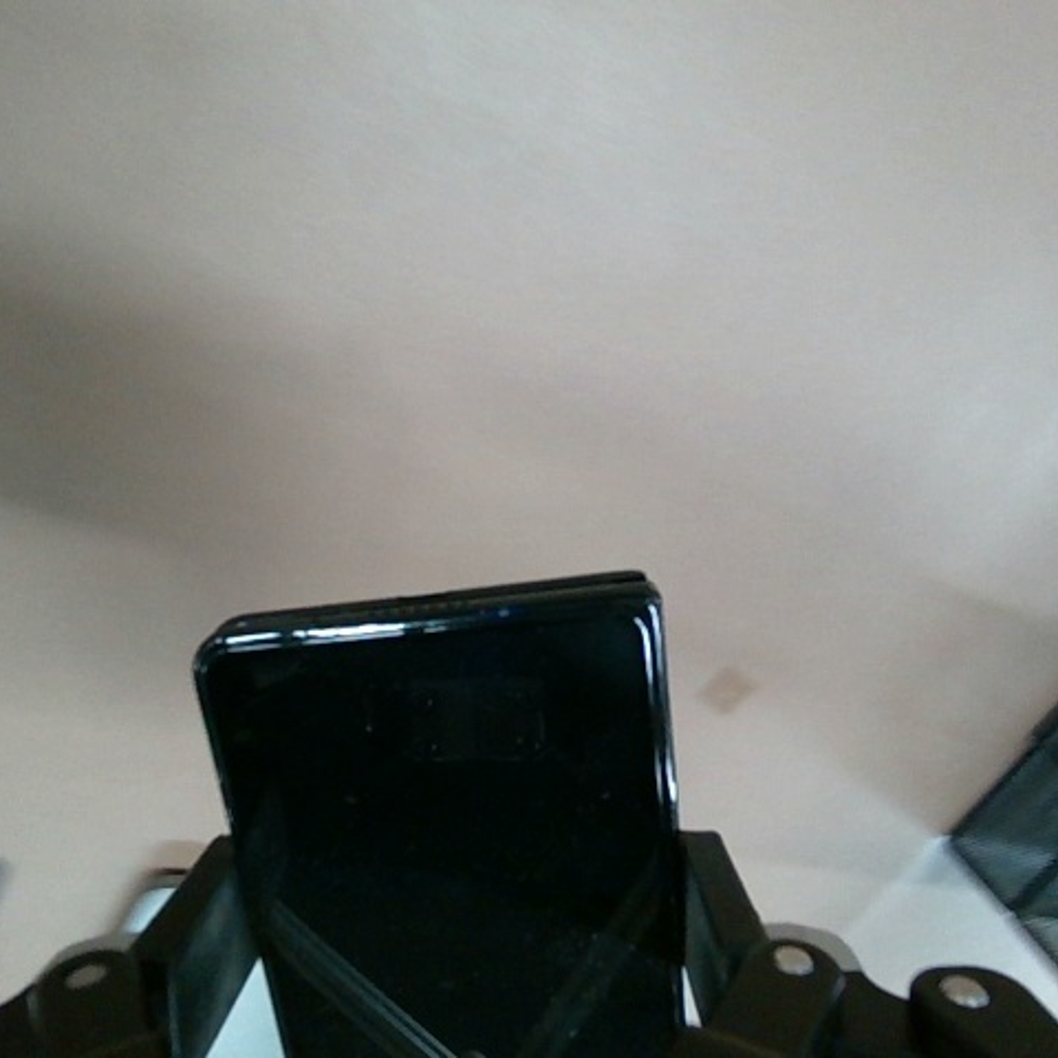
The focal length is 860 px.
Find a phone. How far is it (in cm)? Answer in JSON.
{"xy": [446, 765], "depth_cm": 13.4}
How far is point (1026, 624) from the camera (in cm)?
50.7
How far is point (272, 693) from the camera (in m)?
0.13
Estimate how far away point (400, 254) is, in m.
0.28
